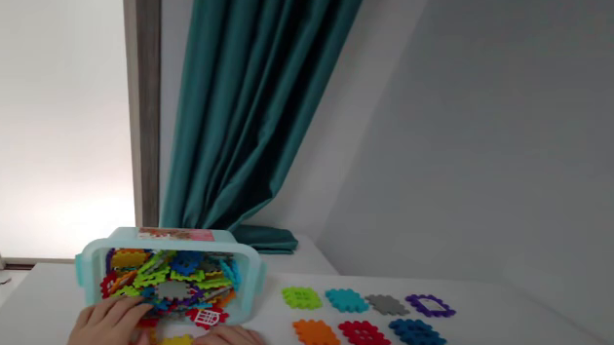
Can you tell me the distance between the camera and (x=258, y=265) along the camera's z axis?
1.312 ft

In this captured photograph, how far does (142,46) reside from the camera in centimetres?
83.3

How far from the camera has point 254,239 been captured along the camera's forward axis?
1126mm

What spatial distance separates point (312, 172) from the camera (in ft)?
4.056

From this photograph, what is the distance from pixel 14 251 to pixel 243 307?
4.896ft

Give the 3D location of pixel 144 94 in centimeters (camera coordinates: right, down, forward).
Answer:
(-45.6, -32.6, 87.9)

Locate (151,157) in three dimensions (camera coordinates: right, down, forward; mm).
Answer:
(-498, -88, 977)

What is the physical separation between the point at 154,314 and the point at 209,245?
157mm

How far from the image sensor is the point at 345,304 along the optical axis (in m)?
0.534

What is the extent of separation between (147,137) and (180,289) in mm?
754

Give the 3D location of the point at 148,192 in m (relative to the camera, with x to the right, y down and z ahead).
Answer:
(-0.545, 0.073, 1.026)

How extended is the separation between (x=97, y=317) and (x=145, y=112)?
2.755 feet

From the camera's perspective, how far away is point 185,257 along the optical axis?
0.439 m

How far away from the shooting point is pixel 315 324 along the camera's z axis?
1.532 feet

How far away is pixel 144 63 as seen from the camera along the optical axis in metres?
0.846

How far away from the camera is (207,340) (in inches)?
12.76

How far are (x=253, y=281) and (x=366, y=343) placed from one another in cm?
20.4
